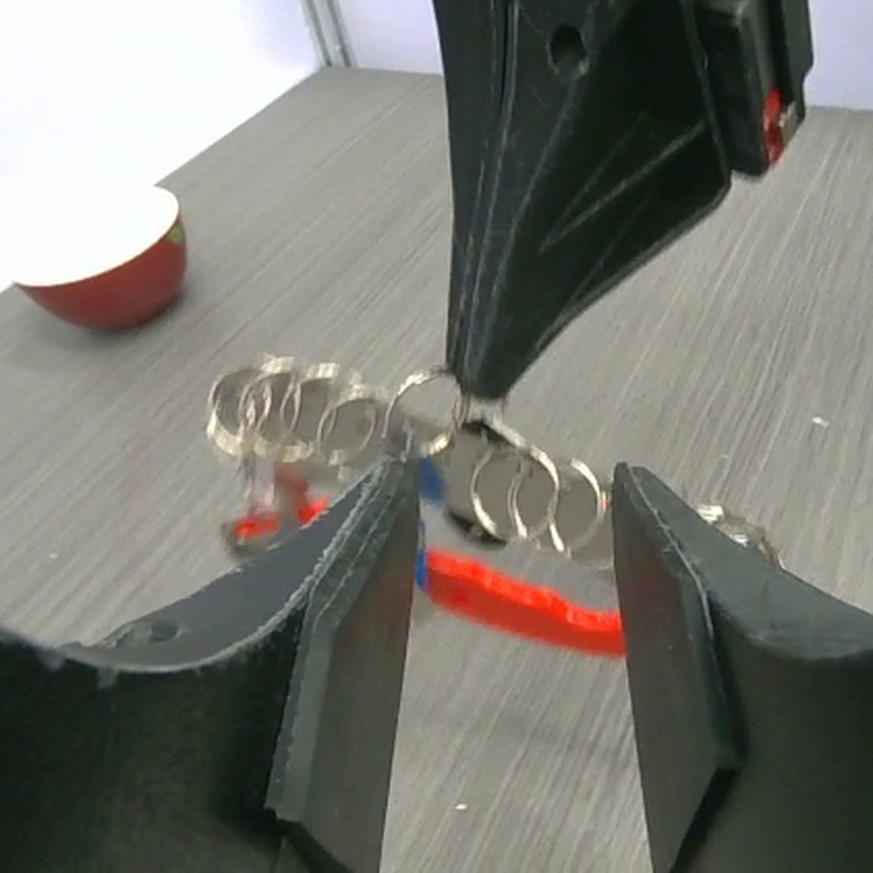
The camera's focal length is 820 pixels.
Find the depth of the red bar @ (x=515, y=596). A rough figure will do. Tell me briefly. Answer: 224 millimetres or so.
